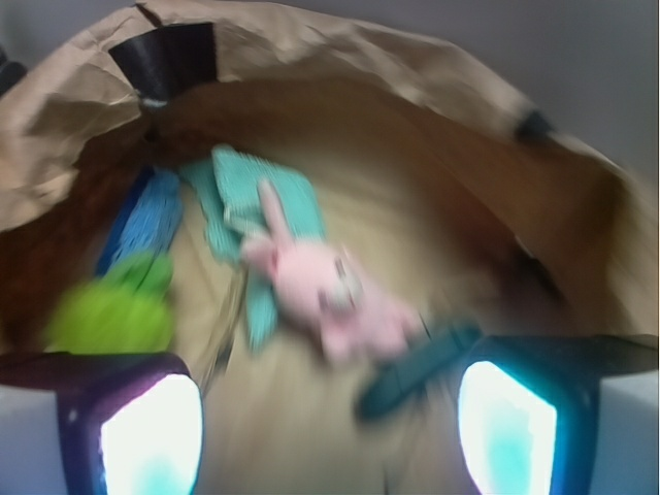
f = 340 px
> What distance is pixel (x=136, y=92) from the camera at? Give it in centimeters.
12.0 cm
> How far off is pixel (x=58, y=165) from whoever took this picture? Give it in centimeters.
10.7 cm
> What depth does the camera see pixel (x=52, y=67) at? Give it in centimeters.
10.3 cm
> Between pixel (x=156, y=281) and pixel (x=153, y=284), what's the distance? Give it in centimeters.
0.2 cm
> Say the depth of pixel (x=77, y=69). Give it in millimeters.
105 mm
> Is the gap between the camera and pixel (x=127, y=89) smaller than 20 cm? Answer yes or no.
Yes
